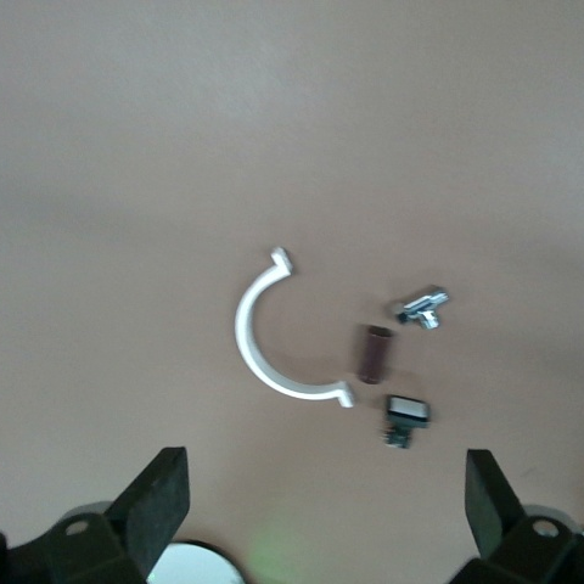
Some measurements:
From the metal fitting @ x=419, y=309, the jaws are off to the left as seen in the photo.
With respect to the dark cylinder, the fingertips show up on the left side of the frame.
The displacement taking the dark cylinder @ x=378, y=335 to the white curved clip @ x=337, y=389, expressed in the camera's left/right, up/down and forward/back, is 47mm left, 66mm down and 25mm forward.
